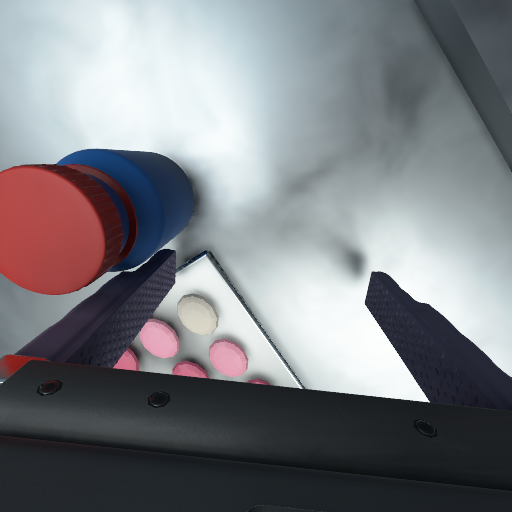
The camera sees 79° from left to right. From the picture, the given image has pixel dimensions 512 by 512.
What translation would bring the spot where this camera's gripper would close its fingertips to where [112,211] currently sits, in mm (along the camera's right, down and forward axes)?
(-64, -31, -93)

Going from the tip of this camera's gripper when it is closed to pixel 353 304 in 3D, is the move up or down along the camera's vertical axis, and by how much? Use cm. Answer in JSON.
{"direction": "down", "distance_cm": 2.2}

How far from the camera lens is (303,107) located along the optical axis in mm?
193

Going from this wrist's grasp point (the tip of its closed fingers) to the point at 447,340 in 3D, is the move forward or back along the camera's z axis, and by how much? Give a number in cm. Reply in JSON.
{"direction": "back", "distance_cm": 8.2}

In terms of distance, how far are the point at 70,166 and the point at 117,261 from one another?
0.043 metres

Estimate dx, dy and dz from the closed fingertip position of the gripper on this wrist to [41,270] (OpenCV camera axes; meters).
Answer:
(-0.088, -0.009, -0.096)

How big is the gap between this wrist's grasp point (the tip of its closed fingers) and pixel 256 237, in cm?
3.1

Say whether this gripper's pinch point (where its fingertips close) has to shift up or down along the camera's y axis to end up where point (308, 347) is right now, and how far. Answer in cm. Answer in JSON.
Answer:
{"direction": "down", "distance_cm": 5.8}

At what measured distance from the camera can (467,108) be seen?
18.9 centimetres

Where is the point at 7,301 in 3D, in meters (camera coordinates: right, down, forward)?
(-0.195, 0.036, 0.243)

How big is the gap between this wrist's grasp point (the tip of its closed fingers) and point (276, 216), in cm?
4.2

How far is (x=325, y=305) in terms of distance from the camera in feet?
0.763

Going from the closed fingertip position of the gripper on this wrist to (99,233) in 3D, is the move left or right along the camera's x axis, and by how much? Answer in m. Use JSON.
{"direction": "left", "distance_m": 0.065}

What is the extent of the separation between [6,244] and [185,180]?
4.17 inches

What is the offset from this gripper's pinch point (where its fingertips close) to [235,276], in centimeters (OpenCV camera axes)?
(-2.6, 0.1, 2.1)

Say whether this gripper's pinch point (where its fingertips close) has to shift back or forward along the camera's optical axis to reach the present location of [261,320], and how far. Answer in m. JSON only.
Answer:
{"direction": "forward", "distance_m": 0.031}

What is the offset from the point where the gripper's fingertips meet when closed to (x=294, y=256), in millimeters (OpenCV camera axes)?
(17, -14, 14)

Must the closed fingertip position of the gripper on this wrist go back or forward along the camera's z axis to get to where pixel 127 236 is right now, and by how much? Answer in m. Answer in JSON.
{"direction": "back", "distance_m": 0.074}

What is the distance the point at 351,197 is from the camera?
8.19 inches
